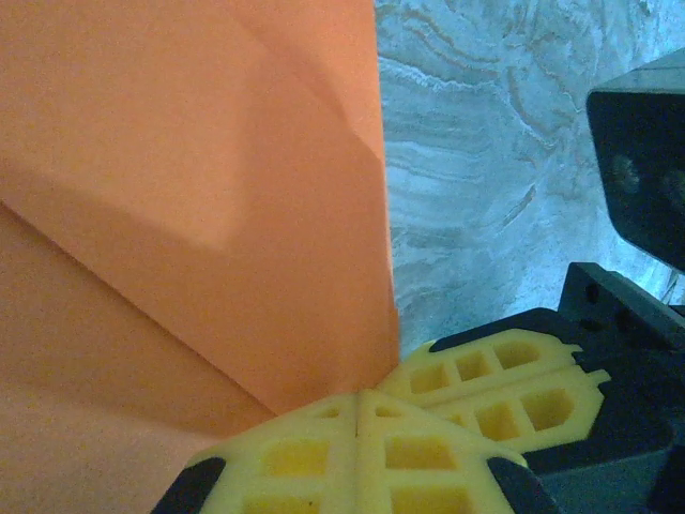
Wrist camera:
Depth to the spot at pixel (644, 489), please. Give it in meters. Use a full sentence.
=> The camera sees the spot at pixel (644, 489) at a depth of 0.078 m.
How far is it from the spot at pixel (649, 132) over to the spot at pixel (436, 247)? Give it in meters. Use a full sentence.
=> From the spot at pixel (649, 132) to the spot at pixel (436, 247) it is 0.056 m.
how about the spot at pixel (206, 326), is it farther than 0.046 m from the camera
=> yes
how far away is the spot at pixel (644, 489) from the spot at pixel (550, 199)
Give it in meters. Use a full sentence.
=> The distance from the spot at pixel (550, 199) to the spot at pixel (644, 489) is 0.119 m.
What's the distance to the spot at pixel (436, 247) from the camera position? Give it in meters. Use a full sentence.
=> The scene depth at the spot at pixel (436, 247) is 0.120 m.
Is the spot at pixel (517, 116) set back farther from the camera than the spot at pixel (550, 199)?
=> no
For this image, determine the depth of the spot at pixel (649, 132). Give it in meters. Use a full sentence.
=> The distance from the camera to the spot at pixel (649, 132) is 0.085 m.
